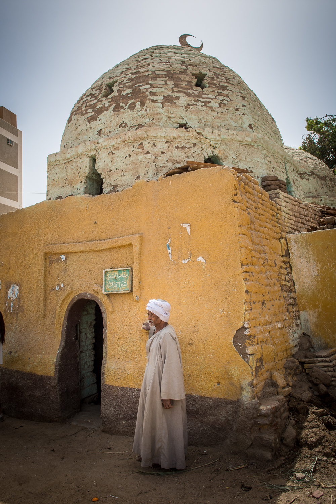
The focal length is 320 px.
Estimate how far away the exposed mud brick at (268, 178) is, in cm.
612.1
